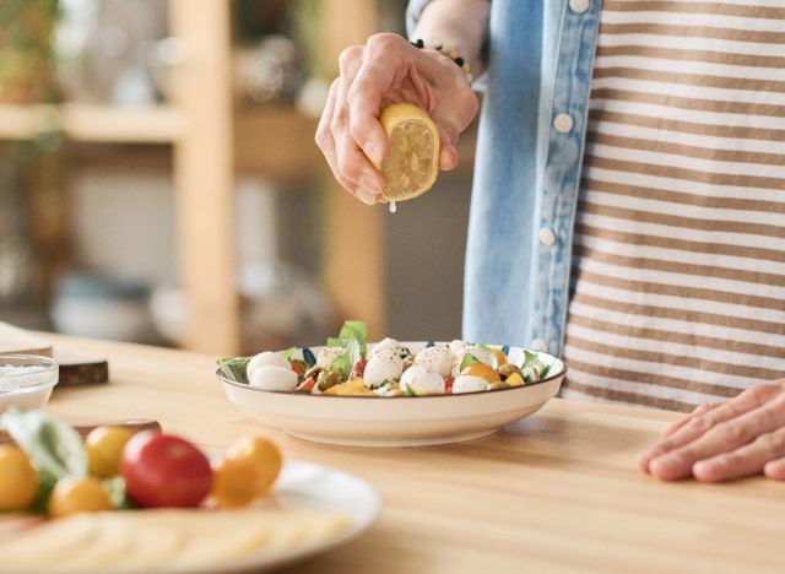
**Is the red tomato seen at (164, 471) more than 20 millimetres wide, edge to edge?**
Yes

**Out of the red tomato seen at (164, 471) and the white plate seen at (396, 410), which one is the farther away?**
The white plate

